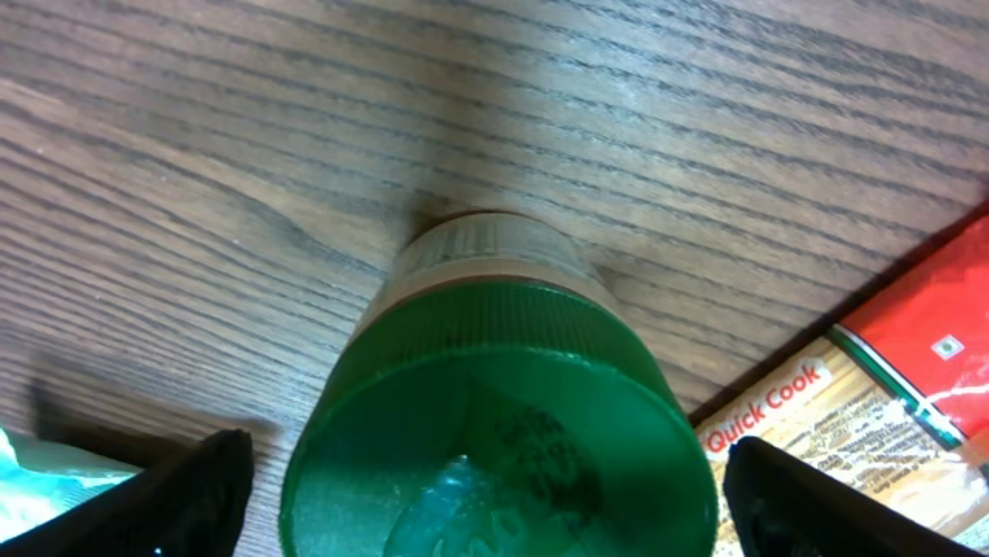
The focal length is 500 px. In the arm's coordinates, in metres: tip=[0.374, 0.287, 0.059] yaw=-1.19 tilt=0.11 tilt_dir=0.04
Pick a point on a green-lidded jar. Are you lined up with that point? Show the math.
Green-lidded jar: at (499, 441)
Going straight down, the gripper lands at: (489, 460)
Error right in the picture ≈ 0.001 m
Error up in the picture ≈ 0.018 m
Picture right, in the arm's axes = (cos(yaw), sin(yaw)) = (cos(-1.19), sin(-1.19)) = (0.372, -0.928)
Picture up, in the arm's axes = (-sin(yaw), cos(yaw)) = (0.928, 0.372)
Move = error right × picture right + error up × picture up = 0.001 × (0.372, -0.928) + 0.018 × (0.928, 0.372) = (0.017, 0.006) m
New position = tip + move = (0.374, 0.287) + (0.017, 0.006) = (0.391, 0.293) m
Distance to move = √(0.017² + 0.006²) = 0.018 m
Lined up (within 0.02 m)? 0.018 < 0.02, so yes
